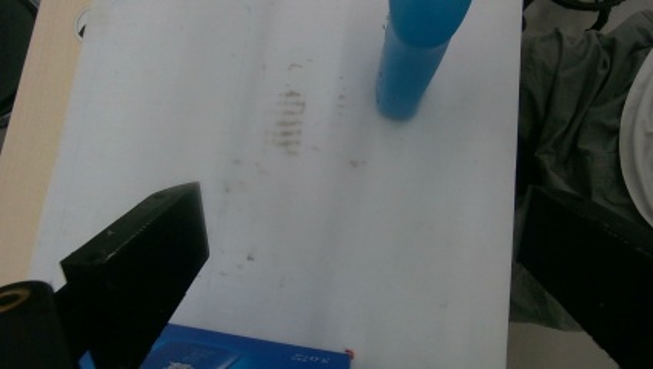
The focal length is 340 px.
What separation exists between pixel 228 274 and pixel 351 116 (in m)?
0.211

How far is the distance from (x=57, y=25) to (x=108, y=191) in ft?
0.782

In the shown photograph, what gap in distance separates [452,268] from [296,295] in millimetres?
156

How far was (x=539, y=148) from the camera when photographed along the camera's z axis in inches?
17.99

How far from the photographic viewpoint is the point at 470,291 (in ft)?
1.060

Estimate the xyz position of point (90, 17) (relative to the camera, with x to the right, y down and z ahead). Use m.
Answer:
(-0.289, -0.204, 0.404)

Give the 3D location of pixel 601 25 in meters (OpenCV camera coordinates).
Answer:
(0.797, -0.464, 0.964)

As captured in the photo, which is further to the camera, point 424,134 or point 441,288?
point 424,134

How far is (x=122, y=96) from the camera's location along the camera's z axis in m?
0.385

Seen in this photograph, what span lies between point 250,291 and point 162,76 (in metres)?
0.264

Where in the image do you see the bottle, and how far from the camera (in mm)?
[415,53], 224 mm

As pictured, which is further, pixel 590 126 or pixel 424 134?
pixel 590 126

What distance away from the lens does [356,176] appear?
34.9cm

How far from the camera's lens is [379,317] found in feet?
1.069

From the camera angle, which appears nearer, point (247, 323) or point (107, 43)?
point (247, 323)

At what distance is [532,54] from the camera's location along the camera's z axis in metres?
0.459

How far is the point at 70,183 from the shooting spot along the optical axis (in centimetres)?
37.5

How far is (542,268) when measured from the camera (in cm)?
8.5
